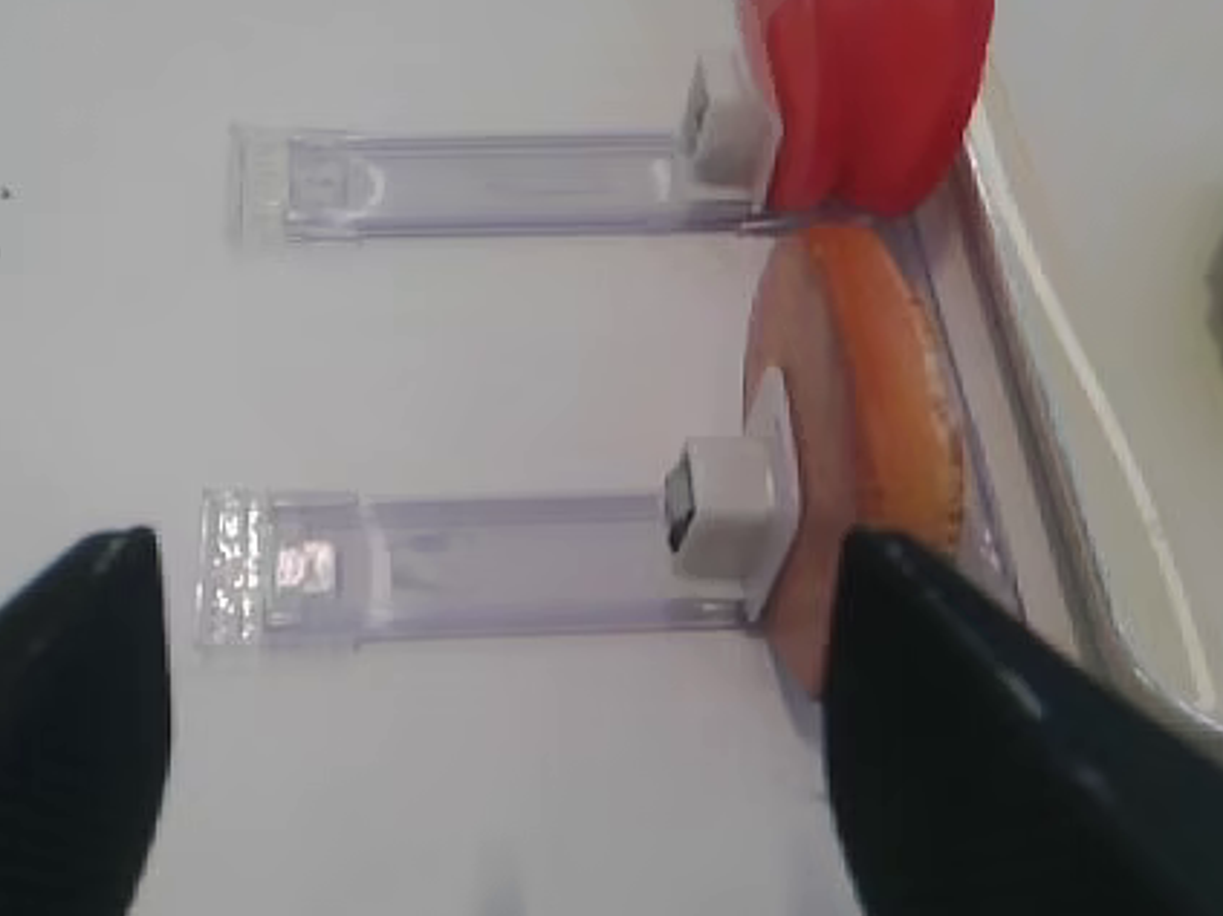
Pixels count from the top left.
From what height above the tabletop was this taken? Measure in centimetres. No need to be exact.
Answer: 31 cm
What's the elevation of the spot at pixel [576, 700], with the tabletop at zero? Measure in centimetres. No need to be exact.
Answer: 0 cm
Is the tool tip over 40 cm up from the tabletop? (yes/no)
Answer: No
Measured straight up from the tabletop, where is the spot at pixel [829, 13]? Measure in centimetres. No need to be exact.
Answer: 8 cm
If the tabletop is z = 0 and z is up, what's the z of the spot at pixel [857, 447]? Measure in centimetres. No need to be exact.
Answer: 9 cm
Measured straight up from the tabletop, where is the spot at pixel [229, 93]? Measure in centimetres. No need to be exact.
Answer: 0 cm
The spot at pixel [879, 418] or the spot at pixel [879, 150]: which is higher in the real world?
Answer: The spot at pixel [879, 418]
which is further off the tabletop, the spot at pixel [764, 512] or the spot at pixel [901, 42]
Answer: The spot at pixel [901, 42]
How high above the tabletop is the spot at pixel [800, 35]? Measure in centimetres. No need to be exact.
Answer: 7 cm
